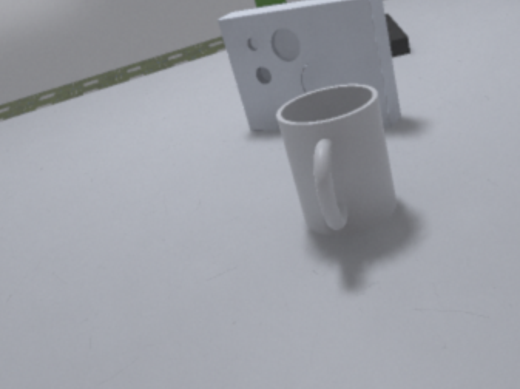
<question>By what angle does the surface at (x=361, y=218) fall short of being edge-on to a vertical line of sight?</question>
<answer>0 degrees</answer>
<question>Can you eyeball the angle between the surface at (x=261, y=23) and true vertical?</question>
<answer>0 degrees</answer>
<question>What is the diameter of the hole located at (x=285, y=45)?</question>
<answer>31 mm</answer>
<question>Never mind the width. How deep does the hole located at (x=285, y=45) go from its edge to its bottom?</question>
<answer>6 mm</answer>
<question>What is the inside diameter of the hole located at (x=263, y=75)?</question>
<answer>18 mm</answer>
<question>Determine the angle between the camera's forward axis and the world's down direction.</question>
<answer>64 degrees</answer>
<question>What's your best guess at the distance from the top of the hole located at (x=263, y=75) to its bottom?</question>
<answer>10 mm</answer>
